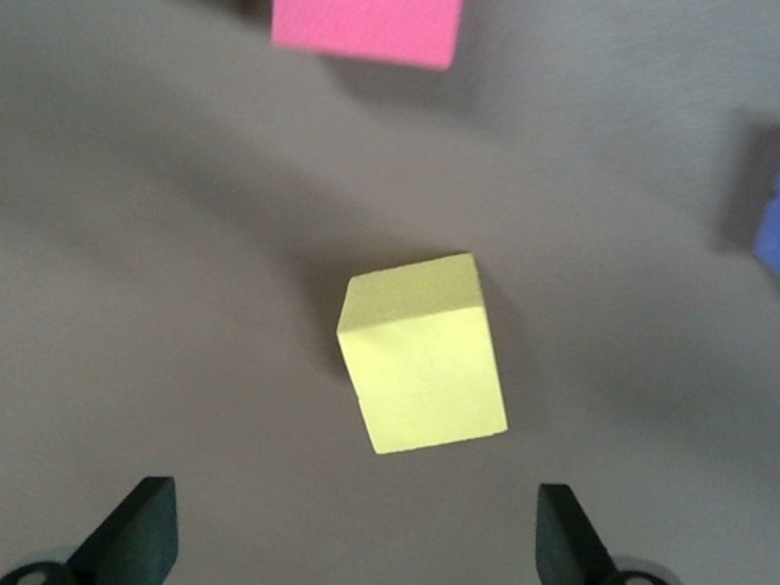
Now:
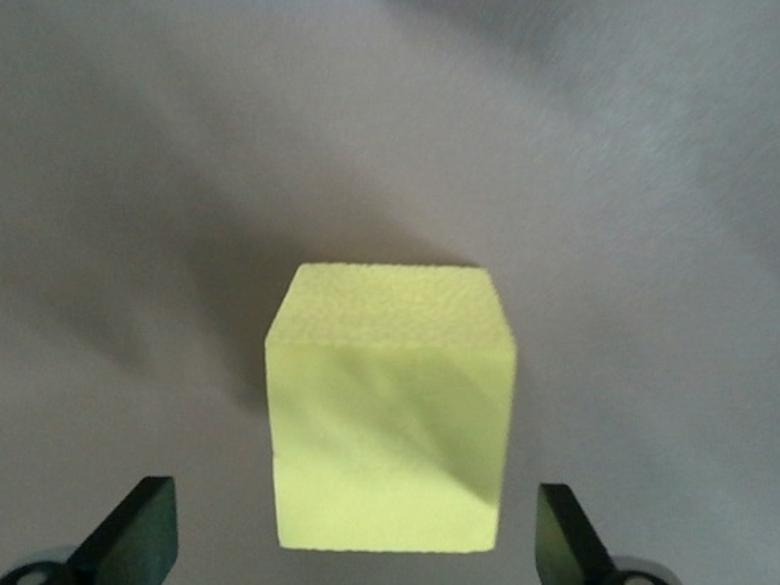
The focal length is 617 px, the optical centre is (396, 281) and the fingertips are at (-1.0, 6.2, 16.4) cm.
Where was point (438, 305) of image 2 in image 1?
[438, 286]
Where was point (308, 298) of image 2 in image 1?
[357, 300]
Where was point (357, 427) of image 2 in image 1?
[403, 371]
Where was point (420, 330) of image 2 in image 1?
[426, 305]
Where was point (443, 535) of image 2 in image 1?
[473, 427]
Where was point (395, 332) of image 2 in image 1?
[411, 309]
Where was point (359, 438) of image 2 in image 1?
[406, 377]
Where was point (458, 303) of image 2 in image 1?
[451, 282]
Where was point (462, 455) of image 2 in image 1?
[470, 375]
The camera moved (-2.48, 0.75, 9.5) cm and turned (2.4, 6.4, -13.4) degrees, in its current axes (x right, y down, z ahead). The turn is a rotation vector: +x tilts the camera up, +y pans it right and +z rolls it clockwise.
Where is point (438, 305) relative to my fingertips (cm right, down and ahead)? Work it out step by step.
Same point in image 1: (438, 286)
Lens distortion: small
With the camera's turn undone = (438, 286) rotated by (-2.4, -6.4, 13.4) degrees = (364, 313)
Parallax in x = 364 - 438 = -74 px
Pixels from centre = 364 - 396 = -32 px
Depth = (focal length * move right - pixels from centre * move ahead) / parallax = (617 * (-2.48) - (-32) * 9.5) / (-74) = (-1530.16 - (-304)) / (-74) = -1226.16 / (-74) = 16.6 cm
Right of the camera = (x - centre x) * depth / focal length = (438 - 396) * 16.6 / 617 = 1.1 cm
Down from the camera = (y - centre y) * depth / focal length = (305 - 281) * 16.6 / 617 = 0.6 cm
From the fingertips = (right, down, depth) - fingertips = (1.1, 0.6, 16.6) - (-1.0, 6.2, 16.4) = (2.1, -5.6, 0.2) cm
Is that point where the fingertips would close? no
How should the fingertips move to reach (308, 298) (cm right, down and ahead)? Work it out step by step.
Same point in image 1: (357, 300)
Lens distortion: small
With the camera's turn undone = (357, 300) rotated by (-2.4, -6.4, 13.4) degrees = (281, 308)
Parallax in x = 281 - 308 = -27 px
Pixels from centre = 281 - 396 = -115 px
Depth = (focal length * move right - pixels from centre * move ahead) / parallax = (617 * (-2.48) - (-115) * 9.5) / (-27) = (-1530.16 - (-1092.5)) / (-27) = -437.66 / (-27) = 16.2 cm
Right of the camera = (x - centre x) * depth / focal length = (308 - 396) * 16.2 / 617 = -2.3 cm
Down from the camera = (y - centre y) * depth / focal length = (298 - 281) * 16.2 / 617 = 0.4 cm
From the fingertips = (right, down, depth) - fingertips = (-2.3, 0.4, 16.2) - (-1.0, 6.2, 16.4) = (-1.3, -5.8, -0.2) cm
Is that point where the fingertips would close? no
